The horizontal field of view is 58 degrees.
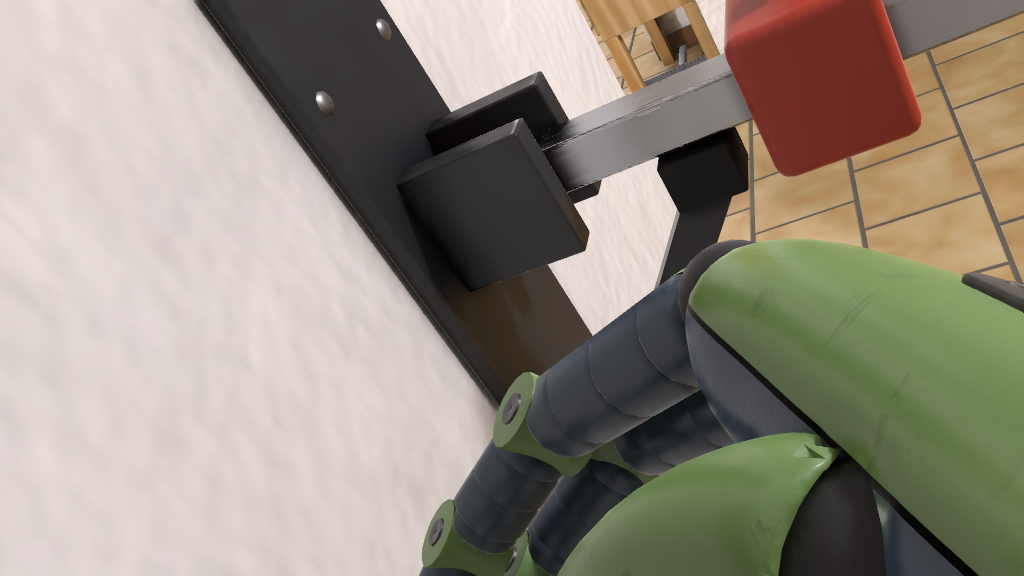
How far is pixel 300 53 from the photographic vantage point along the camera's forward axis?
0.465 meters

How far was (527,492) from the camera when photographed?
0.175 meters

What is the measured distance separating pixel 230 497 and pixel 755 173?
1.869 metres

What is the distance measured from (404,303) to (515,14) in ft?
1.235

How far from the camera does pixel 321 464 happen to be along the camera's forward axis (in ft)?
1.325

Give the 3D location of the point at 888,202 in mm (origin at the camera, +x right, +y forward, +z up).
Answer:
(712, 1733, 162)

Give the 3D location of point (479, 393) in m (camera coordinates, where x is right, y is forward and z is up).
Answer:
(-0.019, 0.539, -0.062)

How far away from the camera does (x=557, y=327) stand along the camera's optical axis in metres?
0.633

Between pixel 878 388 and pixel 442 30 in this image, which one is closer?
pixel 878 388

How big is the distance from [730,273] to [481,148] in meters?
0.375

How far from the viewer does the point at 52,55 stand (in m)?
0.345

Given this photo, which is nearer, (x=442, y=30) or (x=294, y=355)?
(x=294, y=355)

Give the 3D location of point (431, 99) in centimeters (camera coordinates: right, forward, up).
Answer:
(-5.0, 57.4, 11.8)

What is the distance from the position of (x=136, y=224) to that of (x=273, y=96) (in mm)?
122

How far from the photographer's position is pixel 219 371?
14.52 inches

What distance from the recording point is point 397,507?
1.446 ft

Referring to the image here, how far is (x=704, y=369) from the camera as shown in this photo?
0.362 ft

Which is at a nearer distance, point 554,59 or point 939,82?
point 554,59

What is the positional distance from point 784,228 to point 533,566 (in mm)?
1748

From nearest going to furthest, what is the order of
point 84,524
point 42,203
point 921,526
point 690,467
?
point 921,526
point 690,467
point 84,524
point 42,203

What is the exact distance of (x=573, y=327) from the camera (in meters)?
0.656

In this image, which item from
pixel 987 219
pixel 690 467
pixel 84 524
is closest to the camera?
pixel 690 467

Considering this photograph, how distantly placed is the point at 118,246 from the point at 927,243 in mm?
1516
